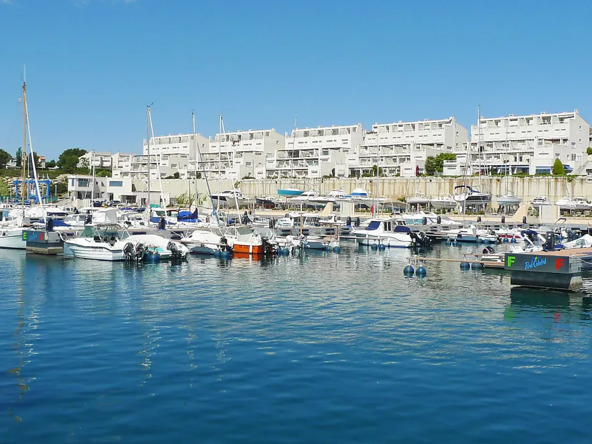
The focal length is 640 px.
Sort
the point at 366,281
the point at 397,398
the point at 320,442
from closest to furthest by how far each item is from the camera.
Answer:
the point at 320,442, the point at 397,398, the point at 366,281

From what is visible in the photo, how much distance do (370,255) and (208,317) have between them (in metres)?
32.9

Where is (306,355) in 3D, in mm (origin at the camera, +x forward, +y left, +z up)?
(20784, -330, -4288)

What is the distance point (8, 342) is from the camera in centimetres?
2218

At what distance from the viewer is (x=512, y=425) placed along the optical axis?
14765mm

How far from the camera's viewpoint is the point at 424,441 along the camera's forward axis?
13.7 metres

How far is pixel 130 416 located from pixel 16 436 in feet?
8.01

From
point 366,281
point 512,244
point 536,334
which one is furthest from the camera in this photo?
point 512,244

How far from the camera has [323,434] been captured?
1390 cm

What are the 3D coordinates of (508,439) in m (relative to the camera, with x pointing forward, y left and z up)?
(13.89, -4.49, -4.61)

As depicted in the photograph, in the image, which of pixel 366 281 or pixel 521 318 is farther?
pixel 366 281

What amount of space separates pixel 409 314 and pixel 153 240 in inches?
1067

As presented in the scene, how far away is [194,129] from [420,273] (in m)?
37.4

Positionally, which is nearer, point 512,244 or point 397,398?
point 397,398

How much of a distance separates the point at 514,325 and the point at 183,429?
17220 millimetres

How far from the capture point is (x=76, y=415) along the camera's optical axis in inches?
585

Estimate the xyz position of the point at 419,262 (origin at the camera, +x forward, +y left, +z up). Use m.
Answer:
(51.90, -9.95, -3.22)

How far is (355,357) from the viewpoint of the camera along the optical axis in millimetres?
20632

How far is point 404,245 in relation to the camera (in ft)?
211

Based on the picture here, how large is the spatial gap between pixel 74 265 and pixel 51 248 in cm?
793

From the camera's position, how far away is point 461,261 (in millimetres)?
48902

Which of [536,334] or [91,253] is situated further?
[91,253]

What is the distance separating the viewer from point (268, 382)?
1779 centimetres
